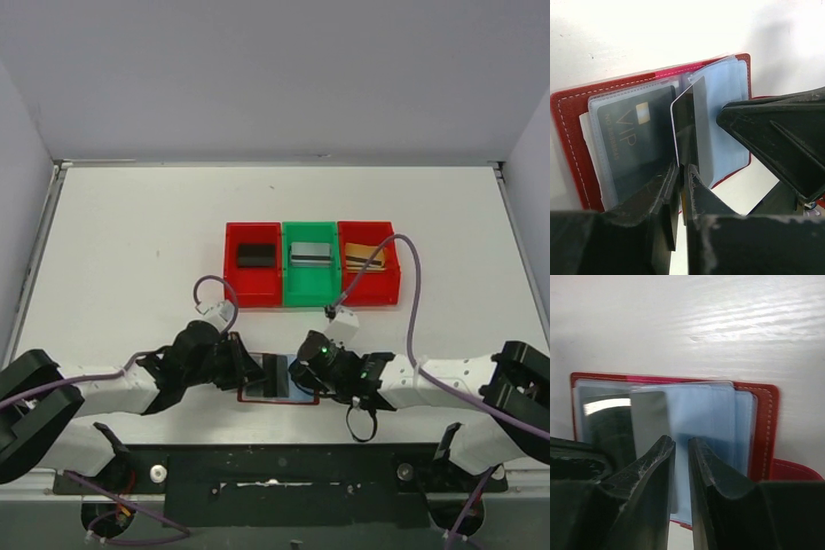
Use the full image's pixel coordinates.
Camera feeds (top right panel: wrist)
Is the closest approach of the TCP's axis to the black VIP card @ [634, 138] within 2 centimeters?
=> No
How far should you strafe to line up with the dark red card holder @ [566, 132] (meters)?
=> Just about 0.05 meters to the left.
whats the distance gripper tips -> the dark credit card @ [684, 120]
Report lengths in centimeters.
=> I estimate 3 centimeters.
